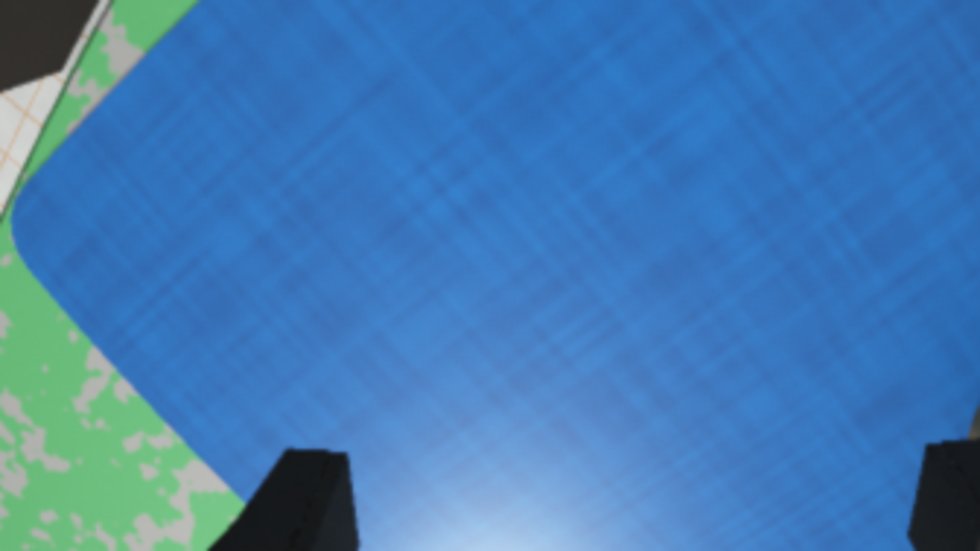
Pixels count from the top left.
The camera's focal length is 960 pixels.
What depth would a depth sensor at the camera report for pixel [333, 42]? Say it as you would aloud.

eighteen centimetres

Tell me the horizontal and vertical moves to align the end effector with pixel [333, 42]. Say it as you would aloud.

five centimetres left; five centimetres up

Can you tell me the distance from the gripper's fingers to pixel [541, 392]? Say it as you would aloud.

seven centimetres

